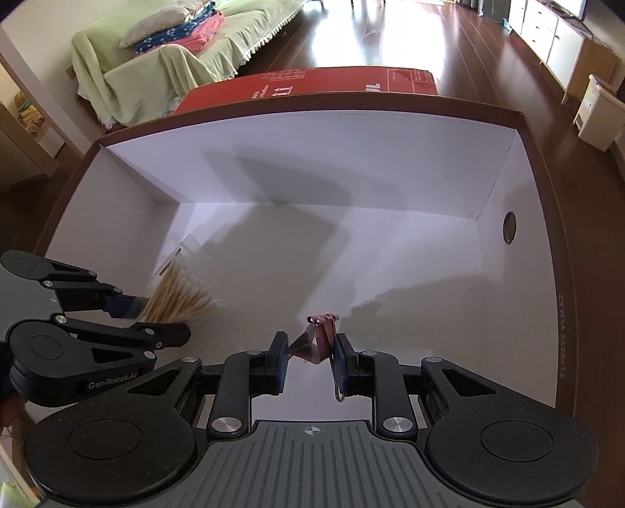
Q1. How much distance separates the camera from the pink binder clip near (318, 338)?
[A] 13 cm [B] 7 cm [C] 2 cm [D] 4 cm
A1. A

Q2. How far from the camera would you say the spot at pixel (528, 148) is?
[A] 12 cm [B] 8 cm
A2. A

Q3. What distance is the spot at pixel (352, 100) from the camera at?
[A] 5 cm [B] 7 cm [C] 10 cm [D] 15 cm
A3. D

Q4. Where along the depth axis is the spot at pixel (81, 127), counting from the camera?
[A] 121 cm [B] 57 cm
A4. A

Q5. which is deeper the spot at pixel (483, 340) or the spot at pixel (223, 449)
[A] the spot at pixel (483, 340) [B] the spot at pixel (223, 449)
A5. A

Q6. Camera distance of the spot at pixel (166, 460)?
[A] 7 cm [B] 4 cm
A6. B

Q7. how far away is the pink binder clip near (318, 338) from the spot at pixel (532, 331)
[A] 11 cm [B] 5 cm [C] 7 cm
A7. A

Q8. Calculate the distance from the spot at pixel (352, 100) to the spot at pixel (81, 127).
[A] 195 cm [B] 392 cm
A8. A

